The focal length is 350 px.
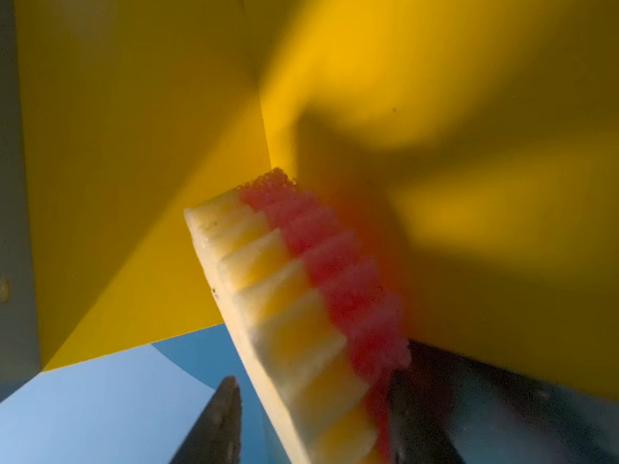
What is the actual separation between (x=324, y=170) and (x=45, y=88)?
142 millimetres

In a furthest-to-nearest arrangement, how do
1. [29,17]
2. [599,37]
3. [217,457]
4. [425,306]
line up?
[29,17] → [425,306] → [217,457] → [599,37]

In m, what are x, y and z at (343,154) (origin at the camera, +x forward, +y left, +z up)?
(0.123, -0.012, 0.026)

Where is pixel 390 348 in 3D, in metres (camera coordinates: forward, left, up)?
(0.097, -0.021, -0.028)

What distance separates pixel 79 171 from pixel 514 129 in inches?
7.10

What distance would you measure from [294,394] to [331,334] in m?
0.01

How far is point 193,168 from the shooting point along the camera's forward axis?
0.18 metres

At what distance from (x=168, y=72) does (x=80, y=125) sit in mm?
51

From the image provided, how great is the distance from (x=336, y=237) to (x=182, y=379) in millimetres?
463

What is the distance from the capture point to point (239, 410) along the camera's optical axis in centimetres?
9.9

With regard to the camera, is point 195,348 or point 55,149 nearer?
point 55,149

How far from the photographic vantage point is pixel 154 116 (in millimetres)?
179

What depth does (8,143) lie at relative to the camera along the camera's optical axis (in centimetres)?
14.6

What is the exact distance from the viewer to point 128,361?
469 millimetres

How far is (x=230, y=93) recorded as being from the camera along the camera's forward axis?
19.2 centimetres

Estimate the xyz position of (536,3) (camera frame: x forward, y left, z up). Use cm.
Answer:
(5.4, -3.7, 3.5)

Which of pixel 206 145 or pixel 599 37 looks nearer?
pixel 599 37

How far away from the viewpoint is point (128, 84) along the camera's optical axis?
176 mm

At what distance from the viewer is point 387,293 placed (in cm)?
10.6

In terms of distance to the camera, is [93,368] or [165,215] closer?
[165,215]

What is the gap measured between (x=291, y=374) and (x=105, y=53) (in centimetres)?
17.8

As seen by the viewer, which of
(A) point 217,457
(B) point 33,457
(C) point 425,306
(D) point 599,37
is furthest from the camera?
(B) point 33,457

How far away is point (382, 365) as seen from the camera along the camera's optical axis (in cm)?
9.4
